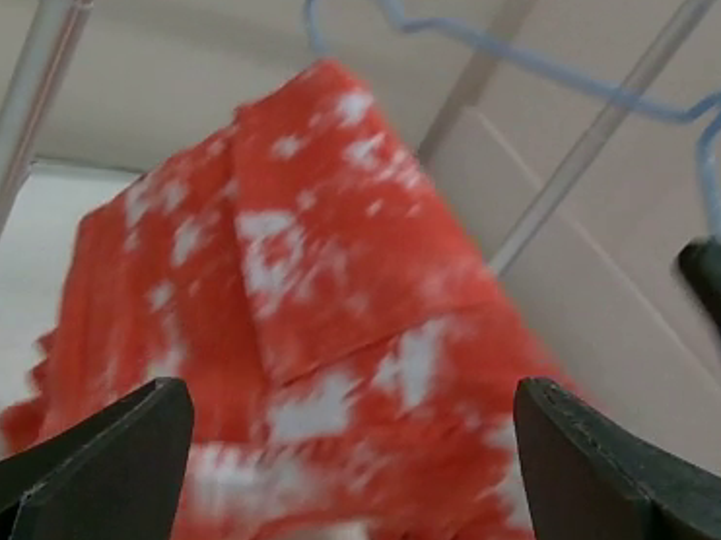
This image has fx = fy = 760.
(1) When you look at this picture and think about how far things are from the camera, which would you say is nearer, the spot at pixel column 566, row 216 or the spot at pixel column 455, row 303? Answer in a sentence.
Solution: In this photo, of the spot at pixel column 566, row 216 and the spot at pixel column 455, row 303, the one closer to the camera is the spot at pixel column 455, row 303.
(2) Is the spot at pixel column 696, row 0 or the spot at pixel column 344, row 129 the nearer one? Answer in a sentence.
Solution: Between the spot at pixel column 344, row 129 and the spot at pixel column 696, row 0, the nearer to the camera turns out to be the spot at pixel column 344, row 129.
(3) Let me know the depth of the spot at pixel column 617, row 12. Answer in a sentence.
Solution: The depth at the spot at pixel column 617, row 12 is 802 mm.
(4) distance from camera to the spot at pixel column 306, row 239? Answer in a sentence.
Solution: The depth of the spot at pixel column 306, row 239 is 350 mm.
(5) How much distance separates the camera from the spot at pixel column 261, row 303? Answer in a sentence.
Solution: Along the camera's viewing axis, the spot at pixel column 261, row 303 is 341 mm out.
